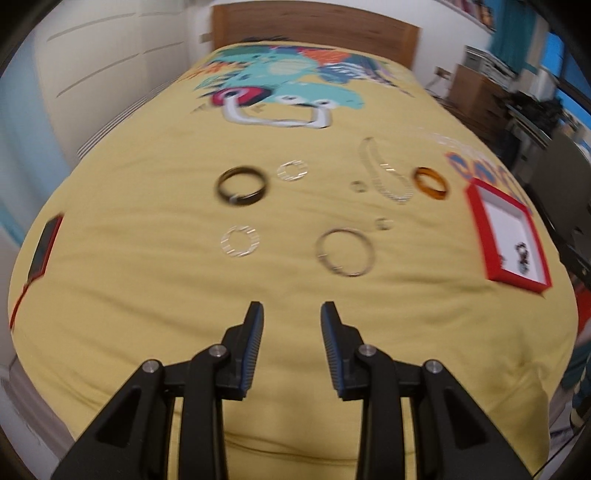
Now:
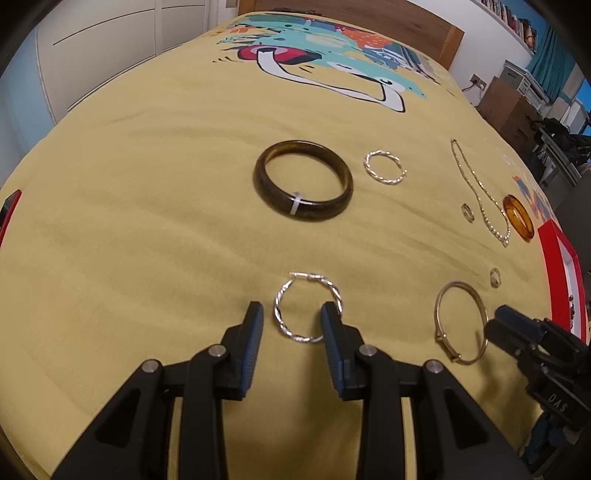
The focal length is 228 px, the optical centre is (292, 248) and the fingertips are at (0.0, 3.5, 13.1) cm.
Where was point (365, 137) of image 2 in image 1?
[283, 155]
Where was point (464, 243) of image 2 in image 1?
[349, 205]
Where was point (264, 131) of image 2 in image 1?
[221, 164]
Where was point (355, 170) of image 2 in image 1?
[273, 176]
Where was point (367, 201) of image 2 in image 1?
[276, 191]
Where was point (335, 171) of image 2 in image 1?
[261, 178]
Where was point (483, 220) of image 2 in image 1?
[375, 189]
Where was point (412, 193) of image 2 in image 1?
[308, 182]
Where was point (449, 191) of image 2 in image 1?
[341, 175]
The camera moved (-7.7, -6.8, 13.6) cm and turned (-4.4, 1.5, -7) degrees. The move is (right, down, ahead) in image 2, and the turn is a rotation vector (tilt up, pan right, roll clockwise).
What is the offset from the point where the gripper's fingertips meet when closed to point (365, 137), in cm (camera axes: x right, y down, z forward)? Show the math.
In image 1: (283, 155)
Lens distortion: too large to triangulate
Estimated depth ≈ 20.4 cm
Right of the camera ≈ 7.4 cm
Down from the camera ≈ -11.4 cm
From the fingertips = (right, down, depth) - fingertips = (7.4, -11.4, 20.4) - (0.0, 3.5, 13.1) = (7.4, -14.9, 7.3) cm
Between the fingers? no
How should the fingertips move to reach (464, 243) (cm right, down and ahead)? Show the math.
In image 1: (349, 205)
Lens distortion: too large to triangulate
Estimated depth ≈ 16.1 cm
Right of the camera ≈ 15.3 cm
Down from the camera ≈ -0.5 cm
From the fingertips = (right, down, depth) - fingertips = (15.3, -0.5, 16.1) - (0.0, 3.5, 13.1) = (15.3, -4.0, 3.0) cm
Between the fingers? no
